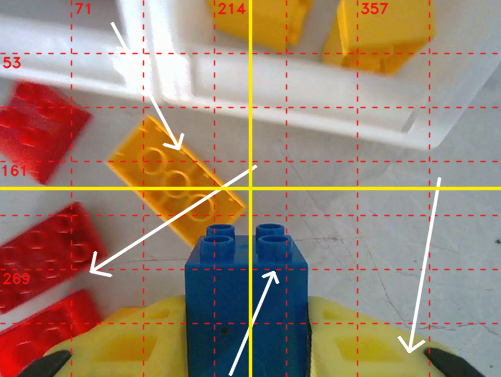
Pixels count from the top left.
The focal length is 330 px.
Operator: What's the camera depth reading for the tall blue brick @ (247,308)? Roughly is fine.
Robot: 8 centimetres
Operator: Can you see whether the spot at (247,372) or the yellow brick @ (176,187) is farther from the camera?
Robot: the yellow brick @ (176,187)
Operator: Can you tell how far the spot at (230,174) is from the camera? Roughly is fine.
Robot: 17 centimetres
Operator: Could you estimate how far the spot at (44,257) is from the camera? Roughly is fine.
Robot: 16 centimetres
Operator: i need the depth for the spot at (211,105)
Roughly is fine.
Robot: 14 centimetres
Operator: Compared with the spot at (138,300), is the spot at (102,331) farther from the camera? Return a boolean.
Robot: false
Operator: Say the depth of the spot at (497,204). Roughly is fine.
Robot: 17 centimetres
